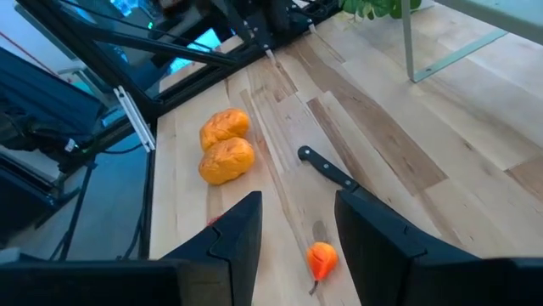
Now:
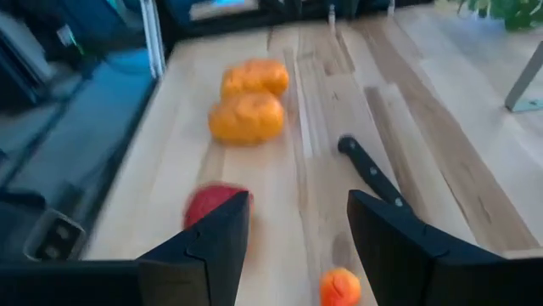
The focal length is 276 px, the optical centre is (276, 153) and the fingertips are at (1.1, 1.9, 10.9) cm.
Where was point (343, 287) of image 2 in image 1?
[322, 255]
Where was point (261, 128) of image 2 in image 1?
[239, 165]
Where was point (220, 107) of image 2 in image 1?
[205, 161]
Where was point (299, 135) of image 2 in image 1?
[270, 158]
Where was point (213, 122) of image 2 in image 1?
[204, 174]
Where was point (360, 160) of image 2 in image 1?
[315, 161]
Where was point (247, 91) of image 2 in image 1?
[219, 140]
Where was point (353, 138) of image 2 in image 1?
[306, 146]
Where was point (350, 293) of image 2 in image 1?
[327, 257]
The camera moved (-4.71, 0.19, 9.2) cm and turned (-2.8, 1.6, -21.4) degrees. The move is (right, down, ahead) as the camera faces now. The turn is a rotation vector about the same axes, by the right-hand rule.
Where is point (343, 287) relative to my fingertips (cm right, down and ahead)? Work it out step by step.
Match in image 1: (322, 255)
Lens distortion: small
With the camera's turn undone = (322, 255) rotated by (2.8, -1.6, 21.4) degrees = (276, 248)
Parallax in x = 276 − 343 = -67 px
Pixels from centre = 276 − 276 = 0 px
Depth = (focal length × move right − pixels from centre × move ahead) / parallax = (276 × (-4.71) − 0 × 9.2) / (-67) = (-1299.96 − 0) / (-67) = -1299.96 / (-67) = 19.4 cm
Right of the camera = (x − centre x) × depth / focal length = (343 − 276) × 19.4 / 276 = 4.7 cm
Down from the camera = (y − centre y) × depth / focal length = (287 − 153) × 19.4 / 276 = 9.4 cm
Offset = (right, down, depth) − fingertips = (4.7, 9.4, 19.4) − (1.1, 1.9, 10.9) = (3.6, 7.5, 8.5) cm
Between the fingers? no
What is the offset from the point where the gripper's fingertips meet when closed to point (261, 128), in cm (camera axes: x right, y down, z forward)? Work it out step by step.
Match in image 1: (239, 165)
Lens distortion: small
With the camera's turn undone = (239, 165) rotated by (2.8, -1.6, 21.4) degrees = (232, 136)
Parallax in x = 232 − 261 = -29 px
Pixels from centre = 232 − 276 = -44 px
Depth = (focal length × move right − pixels from centre × move ahead) / parallax = (276 × (-4.71) − (-44) × 9.2) / (-29) = (-1299.96 − (-404.8)) / (-29) = -895.16 / (-29) = 30.9 cm
Right of the camera = (x − centre x) × depth / focal length = (261 − 276) × 30.9 / 276 = -1.7 cm
Down from the camera = (y − centre y) × depth / focal length = (128 − 153) × 30.9 / 276 = -2.8 cm
Offset = (right, down, depth) − fingertips = (-1.7, -2.8, 30.9) − (1.1, 1.9, 10.9) = (-2.8, -4.7, 20.0) cm
Between the fingers? no
